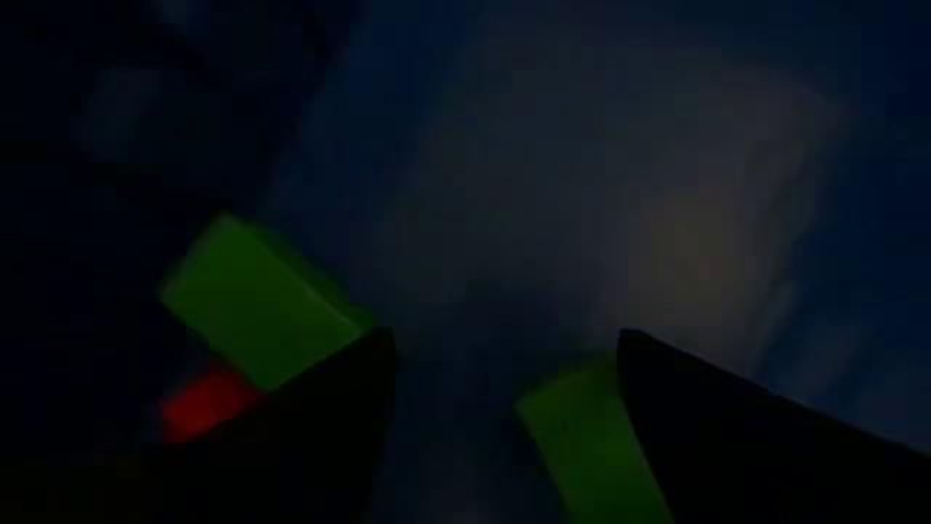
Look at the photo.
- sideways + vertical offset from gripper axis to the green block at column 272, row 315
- Centering the claw on the green block at column 272, row 315 means moving it 6 centimeters left and 0 centimeters up.
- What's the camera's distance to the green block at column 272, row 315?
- The green block at column 272, row 315 appears at a camera distance of 12 centimeters.
